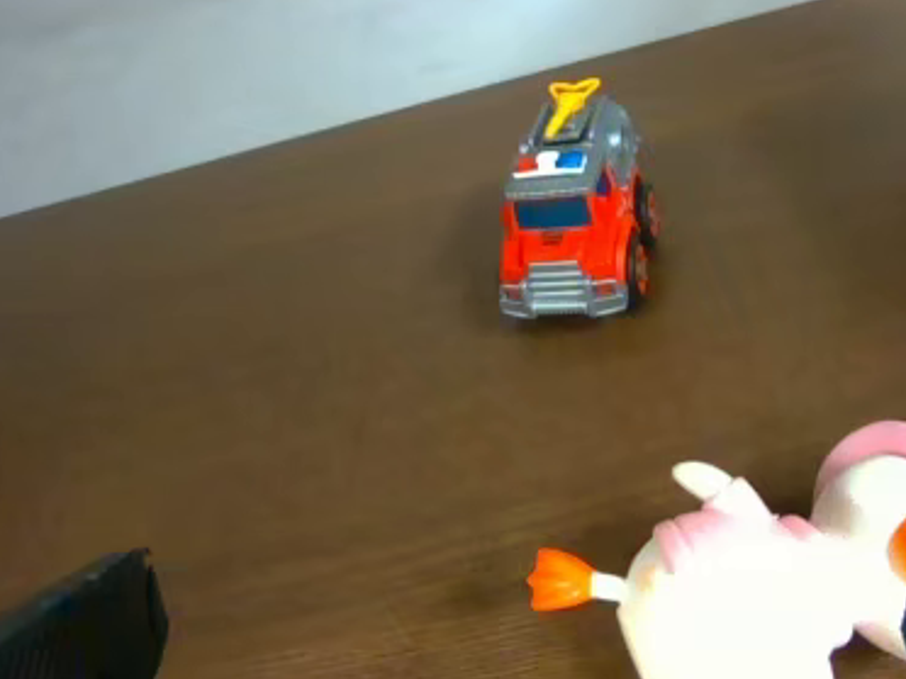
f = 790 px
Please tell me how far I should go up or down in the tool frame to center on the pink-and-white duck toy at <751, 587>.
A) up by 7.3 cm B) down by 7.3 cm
B
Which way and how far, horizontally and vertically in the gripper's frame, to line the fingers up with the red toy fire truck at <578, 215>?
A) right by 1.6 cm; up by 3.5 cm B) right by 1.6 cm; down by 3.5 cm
B
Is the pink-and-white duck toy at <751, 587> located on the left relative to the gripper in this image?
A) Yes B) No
B
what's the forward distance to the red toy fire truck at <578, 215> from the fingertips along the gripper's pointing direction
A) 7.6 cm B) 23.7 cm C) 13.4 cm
B
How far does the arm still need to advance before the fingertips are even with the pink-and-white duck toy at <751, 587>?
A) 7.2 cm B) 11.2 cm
A
